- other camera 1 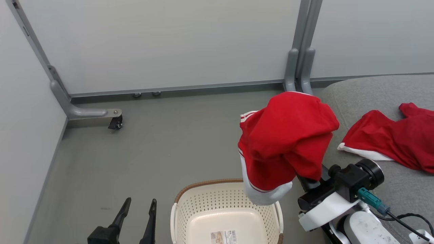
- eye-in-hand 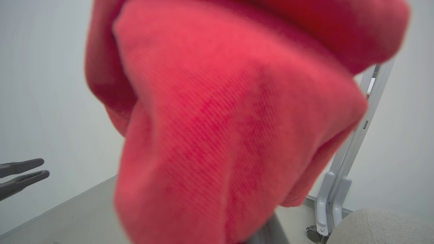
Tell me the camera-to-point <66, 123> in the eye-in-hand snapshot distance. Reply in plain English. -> It's roughly 57.8 cm from the lens.
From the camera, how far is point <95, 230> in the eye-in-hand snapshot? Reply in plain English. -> 61.5 cm from the camera.
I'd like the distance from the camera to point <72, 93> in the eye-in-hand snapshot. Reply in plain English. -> It's about 58.0 cm away.
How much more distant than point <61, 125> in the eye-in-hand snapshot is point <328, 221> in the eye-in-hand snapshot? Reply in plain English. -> Point <328, 221> in the eye-in-hand snapshot is 10.9 cm farther back.
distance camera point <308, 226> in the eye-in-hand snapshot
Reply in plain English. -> Roughly 71.7 cm from the viewpoint.
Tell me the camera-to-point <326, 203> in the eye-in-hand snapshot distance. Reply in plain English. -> Point <326, 203> in the eye-in-hand snapshot sits about 74.5 cm away.
